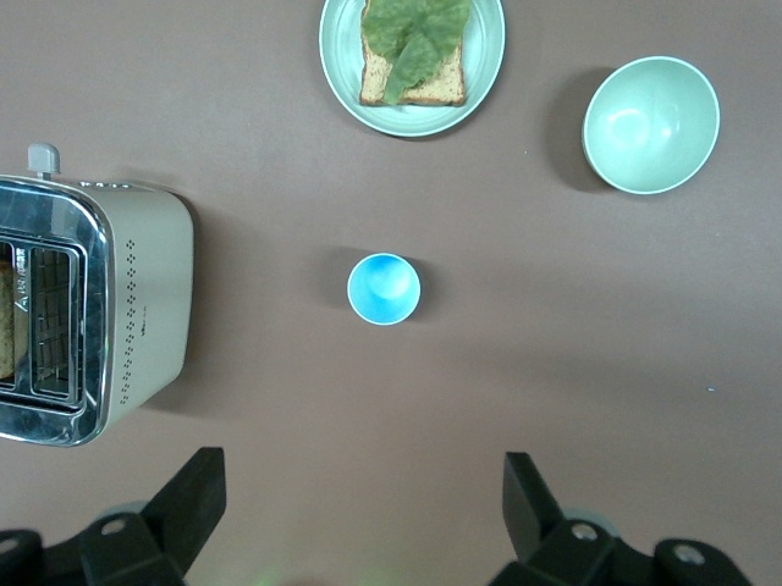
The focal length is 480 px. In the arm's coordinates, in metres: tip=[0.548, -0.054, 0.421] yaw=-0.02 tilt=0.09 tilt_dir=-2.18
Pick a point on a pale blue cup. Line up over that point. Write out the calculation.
Pale blue cup: pixel (384, 283)
Going straight down, the gripper lands at: (403, 293)
Error right in the picture ≈ -0.024 m
Error up in the picture ≈ 0.011 m
Picture right, in the arm's axes = (cos(yaw), sin(yaw)) = (cos(-0.02), sin(-0.02)) = (1.000, -0.020)
Picture up, in the arm's axes = (-sin(yaw), cos(yaw)) = (0.020, 1.000)
Move = error right × picture right + error up × picture up = -0.024 × (1.000, -0.020) + 0.011 × (0.020, 1.000) = (-0.024, 0.011) m
Target = tip + move = (0.548, -0.054) + (-0.024, 0.011) = (0.524, -0.043) m
Distance to move = √((-0.024)² + 0.011²) = 0.026 m
Already lined up (within 0.02 m)? 0.026 ≥ 0.02, so no
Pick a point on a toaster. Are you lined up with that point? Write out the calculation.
Toaster: pixel (95, 253)
Going straight down, the gripper lands at: (403, 293)
Error right in the picture ≈ -0.260 m
Error up in the picture ≈ 0.066 m
Picture right, in the arm's axes = (cos(yaw), sin(yaw)) = (cos(-0.02), sin(-0.02)) = (1.000, -0.020)
Picture up, in the arm's axes = (-sin(yaw), cos(yaw)) = (0.020, 1.000)
Move = error right × picture right + error up × picture up = -0.260 × (1.000, -0.020) + 0.066 × (0.020, 1.000) = (-0.259, 0.071) m
Target = tip + move = (0.548, -0.054) + (-0.259, 0.071) = (0.289, 0.017) m
Distance to move = √((-0.259)² + 0.071²) = 0.269 m
Lined up (within 0.02 m)? 0.269 ≥ 0.02, so no
